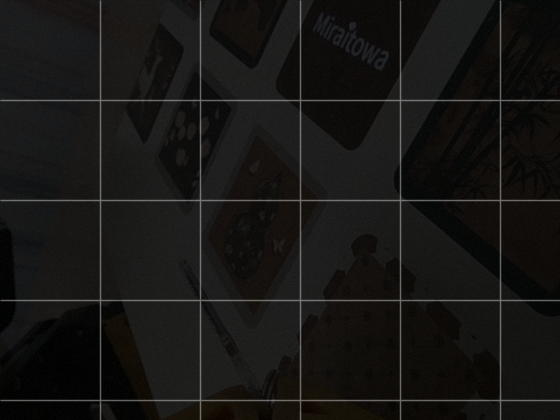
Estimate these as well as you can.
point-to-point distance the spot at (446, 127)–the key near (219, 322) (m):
0.075
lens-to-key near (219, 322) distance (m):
0.134
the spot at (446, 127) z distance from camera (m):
0.089
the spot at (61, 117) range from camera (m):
0.673
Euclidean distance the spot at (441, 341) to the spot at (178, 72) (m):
0.143
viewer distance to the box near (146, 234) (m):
0.184
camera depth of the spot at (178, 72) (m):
0.191
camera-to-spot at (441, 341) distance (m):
0.081
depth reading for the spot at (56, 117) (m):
0.669
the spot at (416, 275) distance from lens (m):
0.087
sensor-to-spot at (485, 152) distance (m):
0.082
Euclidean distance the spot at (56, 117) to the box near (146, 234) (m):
0.554
